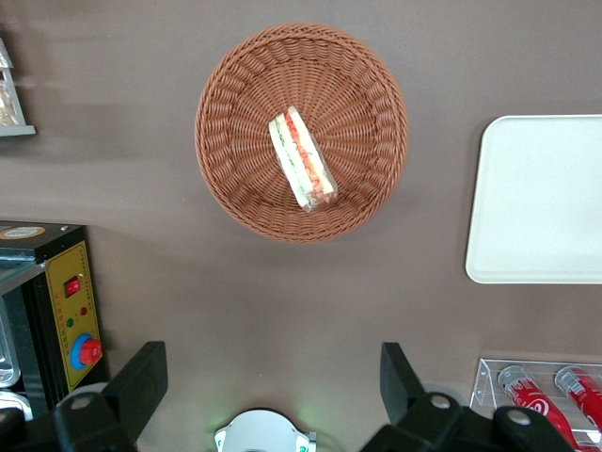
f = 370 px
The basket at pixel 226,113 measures 11.5 inches across.
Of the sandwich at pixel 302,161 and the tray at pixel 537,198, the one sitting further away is the tray.
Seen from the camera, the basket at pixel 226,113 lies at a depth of 21.0 inches.
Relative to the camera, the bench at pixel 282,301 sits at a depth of 25.2 inches.
